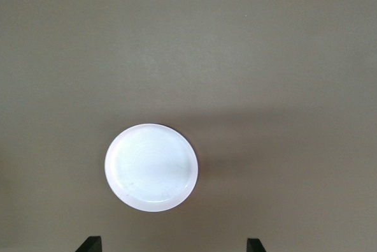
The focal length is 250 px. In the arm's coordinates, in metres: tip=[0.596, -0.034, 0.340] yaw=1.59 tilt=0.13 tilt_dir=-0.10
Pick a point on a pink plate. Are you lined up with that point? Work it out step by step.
Pink plate: pixel (151, 167)
Going straight down, the gripper lands at: (187, 144)
Offset right in the picture ≈ -0.076 m
Offset up in the picture ≈ -0.050 m
Picture right, in the arm's axes = (cos(yaw), sin(yaw)) = (cos(1.59), sin(1.59)) = (-0.019, 1.000)
Picture up, in the arm's axes = (-sin(yaw), cos(yaw)) = (-1.000, -0.019)
Move = offset right × picture right + offset up × picture up = -0.076 × (-0.019, 1.000) + (-0.050) × (-1.000, -0.019) = (0.051, -0.075) m
Target = tip + move = (0.596, -0.034) + (0.051, -0.075) = (0.647, -0.109) m
Distance to move = √(0.051² + (-0.075)²) = 0.091 m
Lined up (within 0.02 m)? 0.091 ≥ 0.02, so no
